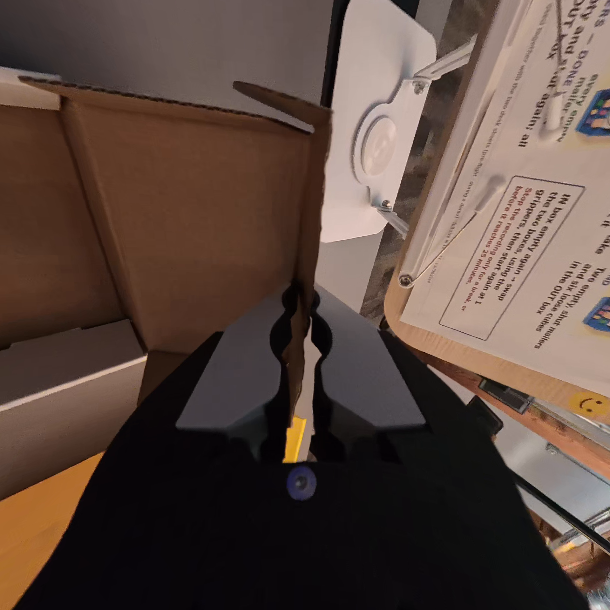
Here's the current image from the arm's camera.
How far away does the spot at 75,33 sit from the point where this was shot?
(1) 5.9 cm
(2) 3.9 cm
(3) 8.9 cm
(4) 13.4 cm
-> (4) 13.4 cm
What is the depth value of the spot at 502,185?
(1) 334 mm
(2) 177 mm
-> (2) 177 mm
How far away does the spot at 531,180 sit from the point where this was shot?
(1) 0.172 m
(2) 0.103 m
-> (1) 0.172 m
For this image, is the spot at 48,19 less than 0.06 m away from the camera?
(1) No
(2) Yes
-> (1) No
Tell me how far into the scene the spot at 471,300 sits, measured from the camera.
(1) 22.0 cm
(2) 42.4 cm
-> (1) 22.0 cm
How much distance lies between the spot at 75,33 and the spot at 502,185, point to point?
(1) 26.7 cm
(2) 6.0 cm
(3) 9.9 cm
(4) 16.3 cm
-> (1) 26.7 cm
